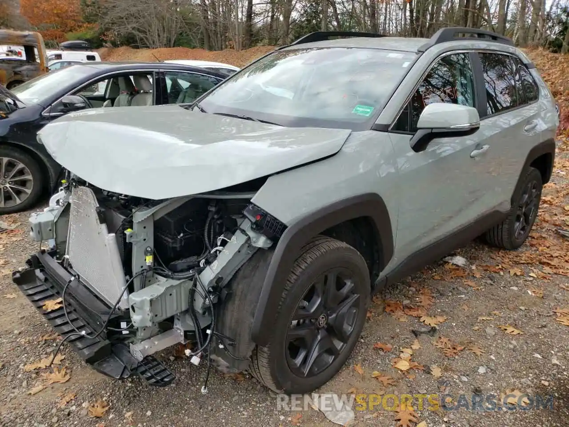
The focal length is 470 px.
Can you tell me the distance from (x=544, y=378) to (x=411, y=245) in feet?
3.77

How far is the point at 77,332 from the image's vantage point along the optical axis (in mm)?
2439

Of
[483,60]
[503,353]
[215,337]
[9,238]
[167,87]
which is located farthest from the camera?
[167,87]

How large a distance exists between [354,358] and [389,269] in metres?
0.61

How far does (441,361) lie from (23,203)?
470cm

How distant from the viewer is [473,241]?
5.00 meters

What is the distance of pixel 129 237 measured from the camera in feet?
7.56

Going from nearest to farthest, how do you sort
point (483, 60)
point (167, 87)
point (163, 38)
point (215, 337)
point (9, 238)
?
point (215, 337), point (483, 60), point (9, 238), point (167, 87), point (163, 38)

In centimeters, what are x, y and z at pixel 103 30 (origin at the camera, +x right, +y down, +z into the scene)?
(-1321, -1338, 3422)

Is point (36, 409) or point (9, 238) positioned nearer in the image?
point (36, 409)

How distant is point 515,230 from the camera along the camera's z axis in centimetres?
466

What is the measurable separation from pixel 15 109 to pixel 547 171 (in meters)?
5.74

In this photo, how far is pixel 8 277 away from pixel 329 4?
20798mm

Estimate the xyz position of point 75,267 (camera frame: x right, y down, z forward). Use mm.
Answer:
(-1223, 313, 2744)

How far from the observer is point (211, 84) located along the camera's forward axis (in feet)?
21.5

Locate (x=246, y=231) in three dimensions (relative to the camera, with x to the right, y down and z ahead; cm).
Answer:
(-18, 8, 222)

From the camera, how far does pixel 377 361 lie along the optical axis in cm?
303

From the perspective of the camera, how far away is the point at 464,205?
348cm

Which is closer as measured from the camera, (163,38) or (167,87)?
(167,87)

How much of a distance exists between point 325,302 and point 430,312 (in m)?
1.42

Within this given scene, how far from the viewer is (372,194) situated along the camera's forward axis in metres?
2.59

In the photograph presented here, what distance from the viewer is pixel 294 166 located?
228cm

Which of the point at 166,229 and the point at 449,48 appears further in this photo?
the point at 449,48
